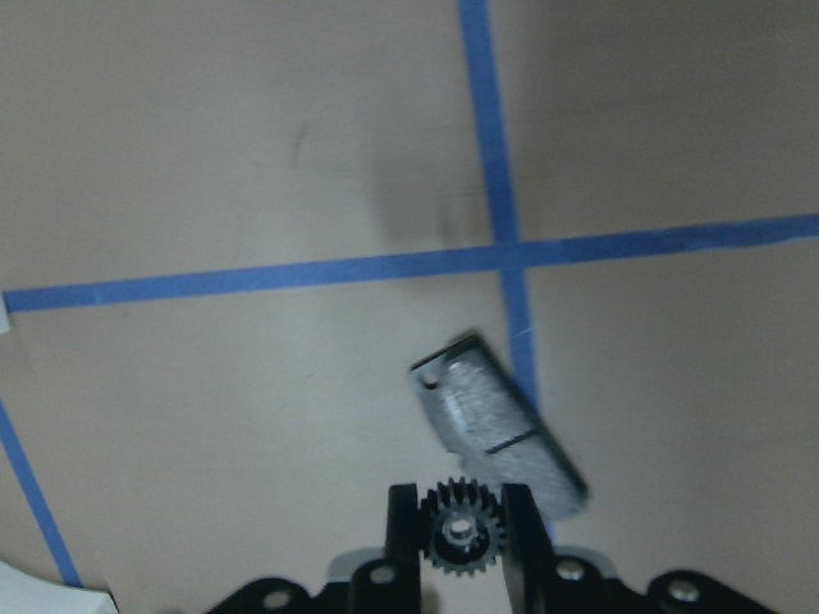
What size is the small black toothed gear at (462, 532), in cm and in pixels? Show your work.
Actual size ≈ 2.3 cm
Opposite edges: (460, 480), (464, 572)
Size in the image = √((464 - 460)² + (572 - 480)²) = 92 px
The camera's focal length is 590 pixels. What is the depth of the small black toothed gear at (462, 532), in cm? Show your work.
Distance from the camera = focal length × actual size / size in the image = 590 × 2.3 / 92 = 14.8 cm
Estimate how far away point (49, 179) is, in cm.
23.0
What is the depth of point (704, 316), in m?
0.223
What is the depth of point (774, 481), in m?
0.244
